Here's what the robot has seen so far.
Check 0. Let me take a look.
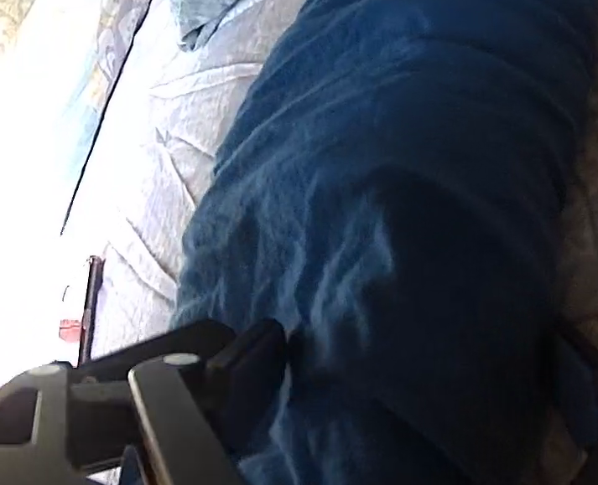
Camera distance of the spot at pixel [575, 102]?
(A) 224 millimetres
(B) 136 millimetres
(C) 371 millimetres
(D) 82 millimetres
(B)
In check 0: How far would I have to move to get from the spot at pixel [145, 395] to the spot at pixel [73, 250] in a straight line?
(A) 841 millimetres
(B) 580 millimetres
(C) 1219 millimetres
(B)
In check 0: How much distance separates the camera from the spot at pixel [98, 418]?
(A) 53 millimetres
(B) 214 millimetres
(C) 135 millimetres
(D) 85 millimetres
(D)
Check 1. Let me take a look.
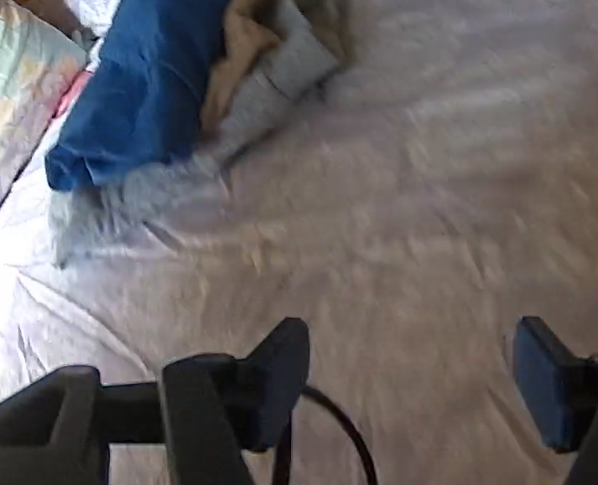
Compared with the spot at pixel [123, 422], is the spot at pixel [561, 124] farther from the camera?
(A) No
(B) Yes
(B)
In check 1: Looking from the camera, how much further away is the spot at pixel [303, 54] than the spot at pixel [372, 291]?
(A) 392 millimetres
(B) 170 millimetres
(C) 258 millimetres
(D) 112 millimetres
(D)
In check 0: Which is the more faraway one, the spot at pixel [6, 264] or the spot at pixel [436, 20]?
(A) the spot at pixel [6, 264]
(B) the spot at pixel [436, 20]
(A)
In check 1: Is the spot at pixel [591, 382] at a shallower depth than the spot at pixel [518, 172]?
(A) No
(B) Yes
(B)
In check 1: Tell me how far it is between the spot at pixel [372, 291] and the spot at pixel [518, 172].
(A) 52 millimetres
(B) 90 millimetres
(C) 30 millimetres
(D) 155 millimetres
(B)
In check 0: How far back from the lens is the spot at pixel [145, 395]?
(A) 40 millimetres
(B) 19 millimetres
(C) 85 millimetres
(C)
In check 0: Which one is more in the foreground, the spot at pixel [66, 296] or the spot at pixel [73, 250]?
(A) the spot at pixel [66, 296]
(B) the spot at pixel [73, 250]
(A)
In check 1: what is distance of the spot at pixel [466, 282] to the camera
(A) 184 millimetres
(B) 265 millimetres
(B)
